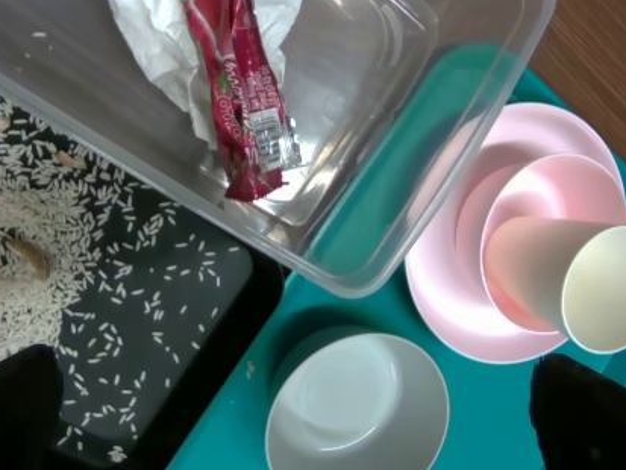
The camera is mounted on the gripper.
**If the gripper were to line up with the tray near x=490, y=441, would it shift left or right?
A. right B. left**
A

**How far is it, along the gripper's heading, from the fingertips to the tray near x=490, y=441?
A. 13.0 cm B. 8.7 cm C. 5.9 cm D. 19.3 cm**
D

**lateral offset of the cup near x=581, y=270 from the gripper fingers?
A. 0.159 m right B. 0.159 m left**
A

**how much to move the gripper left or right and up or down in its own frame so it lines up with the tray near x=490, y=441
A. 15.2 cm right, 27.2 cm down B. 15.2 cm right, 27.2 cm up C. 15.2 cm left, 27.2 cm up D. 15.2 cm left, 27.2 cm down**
A

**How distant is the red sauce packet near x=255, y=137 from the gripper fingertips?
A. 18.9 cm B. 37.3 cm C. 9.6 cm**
A

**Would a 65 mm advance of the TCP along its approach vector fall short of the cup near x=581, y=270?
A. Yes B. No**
A

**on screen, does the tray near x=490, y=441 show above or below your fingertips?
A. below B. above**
A

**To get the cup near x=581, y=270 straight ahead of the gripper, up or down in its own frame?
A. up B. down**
B

